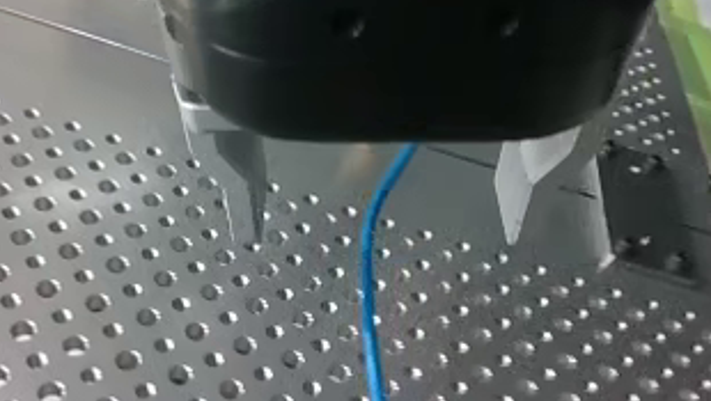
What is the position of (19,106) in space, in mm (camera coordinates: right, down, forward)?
(-163, -46, 333)

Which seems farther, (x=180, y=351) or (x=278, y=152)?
(x=278, y=152)

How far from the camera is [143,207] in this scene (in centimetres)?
31.2

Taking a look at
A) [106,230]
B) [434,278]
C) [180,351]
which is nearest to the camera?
[180,351]

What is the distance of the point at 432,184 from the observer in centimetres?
37.6

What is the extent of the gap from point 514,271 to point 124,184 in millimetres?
192

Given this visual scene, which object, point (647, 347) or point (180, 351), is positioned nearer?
point (180, 351)

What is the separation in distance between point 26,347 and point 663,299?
300mm

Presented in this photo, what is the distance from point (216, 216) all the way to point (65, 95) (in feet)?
0.345

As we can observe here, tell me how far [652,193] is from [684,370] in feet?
0.391

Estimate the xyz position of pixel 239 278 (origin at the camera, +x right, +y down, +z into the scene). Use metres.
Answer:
(-0.050, 0.034, 0.302)

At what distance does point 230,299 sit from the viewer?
291 millimetres

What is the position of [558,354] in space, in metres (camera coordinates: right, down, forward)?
(0.092, 0.070, 0.320)

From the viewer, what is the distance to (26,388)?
244mm

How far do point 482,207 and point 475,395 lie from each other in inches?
4.48

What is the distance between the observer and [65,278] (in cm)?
27.7

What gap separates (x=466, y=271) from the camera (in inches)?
13.34

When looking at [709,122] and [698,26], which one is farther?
[698,26]

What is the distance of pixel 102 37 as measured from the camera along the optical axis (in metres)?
0.384

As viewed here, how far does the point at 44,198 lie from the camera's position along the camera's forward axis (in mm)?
301

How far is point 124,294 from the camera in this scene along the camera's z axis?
0.918 ft

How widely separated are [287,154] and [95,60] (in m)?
0.117

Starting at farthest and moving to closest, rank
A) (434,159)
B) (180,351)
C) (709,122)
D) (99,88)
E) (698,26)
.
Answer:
(698,26) → (709,122) → (434,159) → (99,88) → (180,351)
